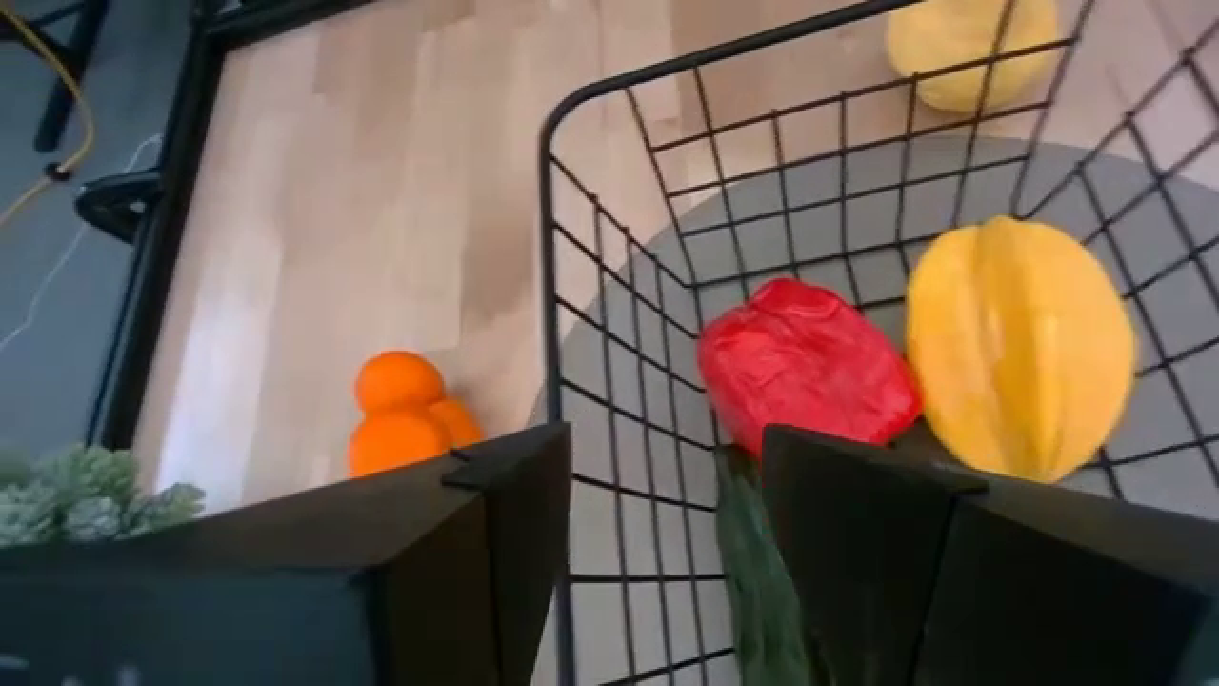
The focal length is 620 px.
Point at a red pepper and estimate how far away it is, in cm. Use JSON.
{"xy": [802, 368], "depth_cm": 22.4}
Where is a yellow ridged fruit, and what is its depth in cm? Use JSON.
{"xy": [1021, 345], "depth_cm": 21.3}
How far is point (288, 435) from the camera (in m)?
0.376
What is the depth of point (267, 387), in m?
0.394
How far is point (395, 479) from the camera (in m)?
0.066
